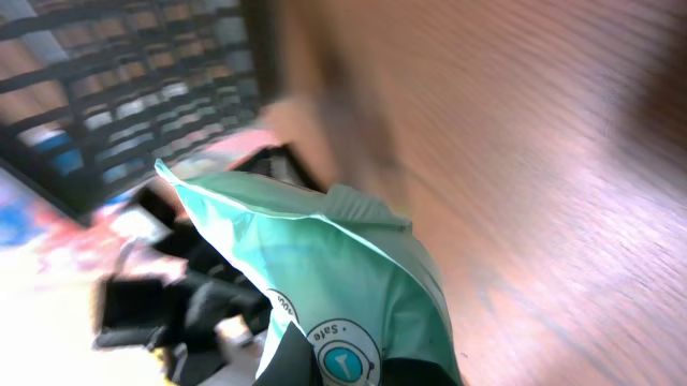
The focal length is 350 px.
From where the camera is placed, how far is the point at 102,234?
38.06 inches

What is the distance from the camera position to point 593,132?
11.7cm

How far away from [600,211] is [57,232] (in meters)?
1.14

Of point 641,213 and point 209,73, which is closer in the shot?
point 641,213

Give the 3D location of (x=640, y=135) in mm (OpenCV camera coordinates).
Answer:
(91, -17, 105)

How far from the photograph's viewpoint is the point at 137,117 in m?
0.34

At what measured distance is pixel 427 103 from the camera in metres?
0.19

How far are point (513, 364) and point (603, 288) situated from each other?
112 millimetres

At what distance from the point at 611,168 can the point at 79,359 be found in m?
1.59

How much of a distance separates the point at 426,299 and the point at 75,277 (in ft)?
4.16

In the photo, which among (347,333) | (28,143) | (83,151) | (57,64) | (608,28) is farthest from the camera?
(83,151)

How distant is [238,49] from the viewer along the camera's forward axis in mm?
348

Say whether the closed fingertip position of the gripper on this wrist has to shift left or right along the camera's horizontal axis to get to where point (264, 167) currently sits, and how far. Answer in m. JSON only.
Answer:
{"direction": "left", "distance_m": 0.075}

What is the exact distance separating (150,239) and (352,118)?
0.20 m

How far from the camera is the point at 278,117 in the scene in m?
0.48

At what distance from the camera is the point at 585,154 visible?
0.402ft

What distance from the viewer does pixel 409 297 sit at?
68 mm

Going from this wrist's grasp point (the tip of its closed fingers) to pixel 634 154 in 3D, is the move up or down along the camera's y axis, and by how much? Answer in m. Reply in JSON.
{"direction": "up", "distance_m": 0.046}

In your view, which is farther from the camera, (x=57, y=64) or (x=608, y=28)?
(x=57, y=64)

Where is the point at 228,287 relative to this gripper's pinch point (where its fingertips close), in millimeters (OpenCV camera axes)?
(-90, 42, 183)

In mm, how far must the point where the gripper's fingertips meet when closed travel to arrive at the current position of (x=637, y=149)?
105

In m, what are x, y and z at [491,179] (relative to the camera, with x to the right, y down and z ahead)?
(0.074, -0.006, 0.170)

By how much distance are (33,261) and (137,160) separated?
2.756ft

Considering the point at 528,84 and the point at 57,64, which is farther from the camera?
the point at 57,64

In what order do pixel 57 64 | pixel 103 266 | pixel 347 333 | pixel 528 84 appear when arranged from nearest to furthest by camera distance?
pixel 347 333 → pixel 528 84 → pixel 57 64 → pixel 103 266

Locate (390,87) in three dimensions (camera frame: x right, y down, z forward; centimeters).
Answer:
(3.0, -6.4, 21.2)

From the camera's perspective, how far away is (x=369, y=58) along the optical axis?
0.22 meters
